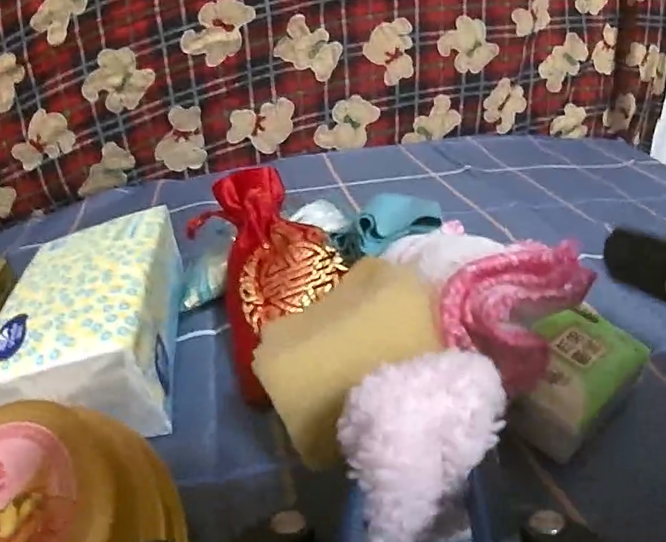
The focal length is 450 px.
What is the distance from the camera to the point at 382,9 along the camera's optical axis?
418 mm

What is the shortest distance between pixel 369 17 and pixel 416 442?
0.455 meters

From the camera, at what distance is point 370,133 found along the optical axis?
496mm

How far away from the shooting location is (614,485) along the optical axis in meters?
0.124

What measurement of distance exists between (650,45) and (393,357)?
63.0 cm

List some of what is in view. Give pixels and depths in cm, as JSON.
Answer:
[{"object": "green tissue pack", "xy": [583, 372], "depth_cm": 14.4}, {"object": "fluffy pale pink puff", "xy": [424, 419], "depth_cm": 9.1}, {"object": "patterned tissue box", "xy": [84, 318], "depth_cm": 15.6}, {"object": "yellow sponge", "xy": [344, 339], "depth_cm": 11.5}, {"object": "teal cloth", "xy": [395, 220], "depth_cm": 19.1}]

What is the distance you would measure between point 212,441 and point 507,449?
0.117 meters

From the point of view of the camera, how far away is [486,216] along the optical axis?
322 mm

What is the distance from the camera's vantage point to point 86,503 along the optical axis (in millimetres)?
90

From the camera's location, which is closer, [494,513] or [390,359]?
[494,513]

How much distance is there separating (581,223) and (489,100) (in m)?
0.253

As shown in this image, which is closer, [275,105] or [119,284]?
[119,284]

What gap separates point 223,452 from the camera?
0.528ft

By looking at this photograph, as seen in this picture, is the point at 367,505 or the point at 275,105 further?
the point at 275,105

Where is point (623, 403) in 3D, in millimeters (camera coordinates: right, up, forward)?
(127, -56, 157)

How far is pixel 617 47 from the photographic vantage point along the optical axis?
47.7 centimetres

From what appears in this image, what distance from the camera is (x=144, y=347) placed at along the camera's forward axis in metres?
0.162

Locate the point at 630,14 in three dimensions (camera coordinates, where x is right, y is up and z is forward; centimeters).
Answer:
(38.1, 37.8, 43.5)
